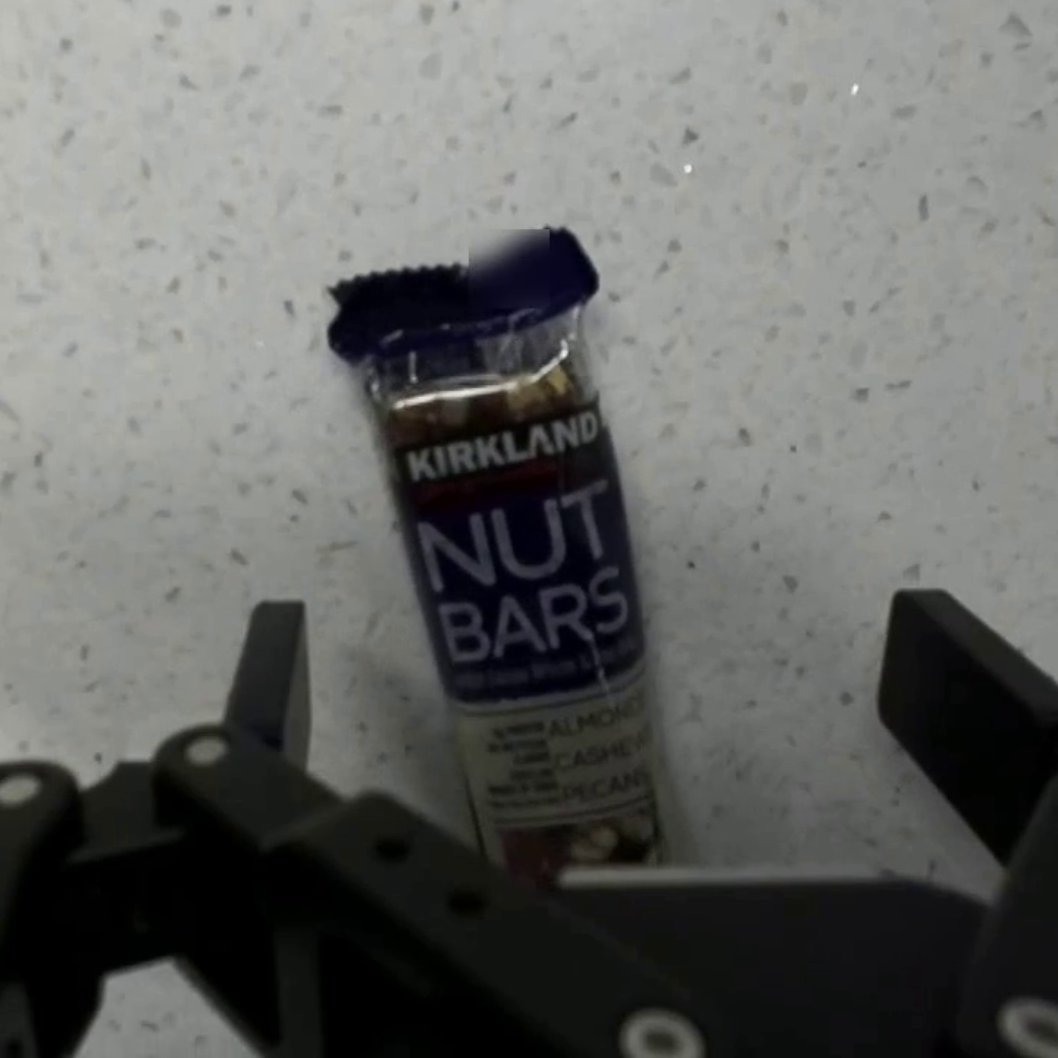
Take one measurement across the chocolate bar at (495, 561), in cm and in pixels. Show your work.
Real span ≈ 3.6 cm
Edge pixels: (412, 575), (631, 539)
Apparent span = √((631 - 412)² + (575 - 539)²) = 222 px
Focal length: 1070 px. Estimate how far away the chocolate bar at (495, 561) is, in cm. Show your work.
Depth = focal length · real span / apparent span = 1070 · 3.6 / 222 = 17.4 cm
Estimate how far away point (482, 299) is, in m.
0.162
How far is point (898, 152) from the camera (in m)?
0.169
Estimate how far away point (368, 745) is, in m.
0.197
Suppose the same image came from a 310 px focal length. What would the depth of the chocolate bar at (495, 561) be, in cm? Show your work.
Depth = focal length · real span / apparent span = 310 · 3.6 / 222 = 5.0 cm
